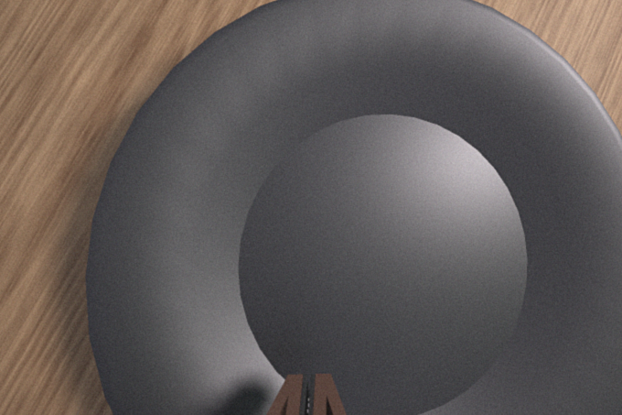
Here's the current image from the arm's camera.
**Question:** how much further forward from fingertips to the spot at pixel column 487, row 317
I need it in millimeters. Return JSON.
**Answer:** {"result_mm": 37}

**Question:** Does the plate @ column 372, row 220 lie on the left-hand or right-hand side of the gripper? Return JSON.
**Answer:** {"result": "right"}

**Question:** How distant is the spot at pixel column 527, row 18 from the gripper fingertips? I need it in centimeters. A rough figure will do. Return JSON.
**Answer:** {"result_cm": 17}

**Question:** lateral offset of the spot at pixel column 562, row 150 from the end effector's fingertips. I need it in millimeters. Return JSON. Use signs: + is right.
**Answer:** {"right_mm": 95}

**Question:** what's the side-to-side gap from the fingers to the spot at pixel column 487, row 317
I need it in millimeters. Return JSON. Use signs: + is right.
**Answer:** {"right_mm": 66}

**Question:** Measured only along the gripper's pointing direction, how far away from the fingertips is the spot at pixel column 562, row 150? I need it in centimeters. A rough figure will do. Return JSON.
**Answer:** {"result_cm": 6}

